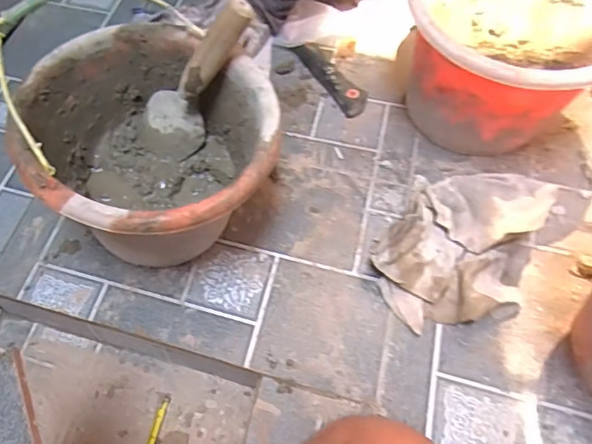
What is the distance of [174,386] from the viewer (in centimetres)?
64.2

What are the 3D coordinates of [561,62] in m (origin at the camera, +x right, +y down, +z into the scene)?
(0.363, -0.223, 0.804)

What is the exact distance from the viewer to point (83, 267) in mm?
634

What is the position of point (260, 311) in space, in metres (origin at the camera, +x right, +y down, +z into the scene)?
(-0.046, 0.110, 0.627)

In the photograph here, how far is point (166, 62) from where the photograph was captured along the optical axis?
630 millimetres

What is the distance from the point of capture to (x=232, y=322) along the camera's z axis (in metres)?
0.615

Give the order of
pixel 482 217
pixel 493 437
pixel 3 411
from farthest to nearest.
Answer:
pixel 482 217, pixel 493 437, pixel 3 411

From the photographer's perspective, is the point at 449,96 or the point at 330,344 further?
the point at 449,96

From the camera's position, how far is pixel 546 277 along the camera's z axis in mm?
692

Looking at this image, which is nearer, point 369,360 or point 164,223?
point 164,223

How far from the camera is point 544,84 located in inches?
23.62

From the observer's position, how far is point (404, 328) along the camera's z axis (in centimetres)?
63.1

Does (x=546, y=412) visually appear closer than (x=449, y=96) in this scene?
Yes

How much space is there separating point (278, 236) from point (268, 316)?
0.113m

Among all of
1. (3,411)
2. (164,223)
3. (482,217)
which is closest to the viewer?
(3,411)

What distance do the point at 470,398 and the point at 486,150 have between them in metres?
0.337

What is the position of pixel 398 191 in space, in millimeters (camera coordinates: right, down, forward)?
(134, -42, 740)

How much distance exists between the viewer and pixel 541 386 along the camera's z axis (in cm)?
61.4

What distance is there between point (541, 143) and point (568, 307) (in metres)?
0.257

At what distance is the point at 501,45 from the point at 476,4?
7.1 cm

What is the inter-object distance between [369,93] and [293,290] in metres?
0.360

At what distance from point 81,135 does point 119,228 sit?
9.59 inches

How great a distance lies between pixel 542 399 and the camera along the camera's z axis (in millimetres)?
606
